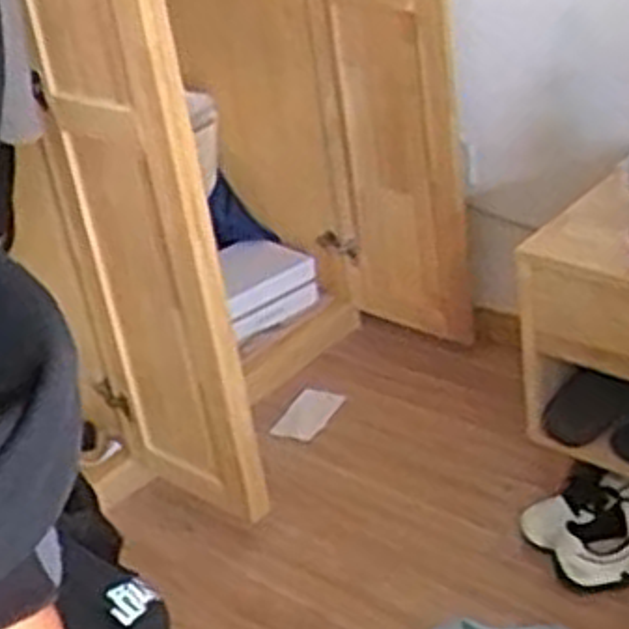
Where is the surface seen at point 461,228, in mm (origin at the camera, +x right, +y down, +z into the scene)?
(261, -152, 2098)

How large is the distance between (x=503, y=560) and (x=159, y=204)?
73.2cm

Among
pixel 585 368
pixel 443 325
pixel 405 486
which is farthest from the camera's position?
pixel 443 325

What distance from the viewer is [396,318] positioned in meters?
2.269

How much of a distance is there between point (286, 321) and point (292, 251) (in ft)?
0.639

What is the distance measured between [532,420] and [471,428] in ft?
0.745

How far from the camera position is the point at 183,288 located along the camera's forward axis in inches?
68.34

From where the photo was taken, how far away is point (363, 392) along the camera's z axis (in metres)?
2.213

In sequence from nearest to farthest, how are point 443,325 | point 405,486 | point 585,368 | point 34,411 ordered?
1. point 34,411
2. point 585,368
3. point 405,486
4. point 443,325

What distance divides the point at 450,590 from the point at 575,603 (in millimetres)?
185

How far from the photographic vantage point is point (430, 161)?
6.821 feet

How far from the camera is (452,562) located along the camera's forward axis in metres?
1.783

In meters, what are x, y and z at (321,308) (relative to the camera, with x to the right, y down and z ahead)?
(0.015, -0.011, 2.393)

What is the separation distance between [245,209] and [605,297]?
1131 mm

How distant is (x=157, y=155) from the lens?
1627mm

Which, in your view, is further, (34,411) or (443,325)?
(443,325)

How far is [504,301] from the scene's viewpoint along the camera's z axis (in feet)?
6.982

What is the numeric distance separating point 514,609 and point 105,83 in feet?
3.061

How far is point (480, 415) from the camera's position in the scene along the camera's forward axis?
6.683 ft

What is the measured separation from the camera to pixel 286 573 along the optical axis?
1.845 meters

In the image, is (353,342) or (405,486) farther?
(353,342)

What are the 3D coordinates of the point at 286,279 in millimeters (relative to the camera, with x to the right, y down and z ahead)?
(-57, -72, 2399)
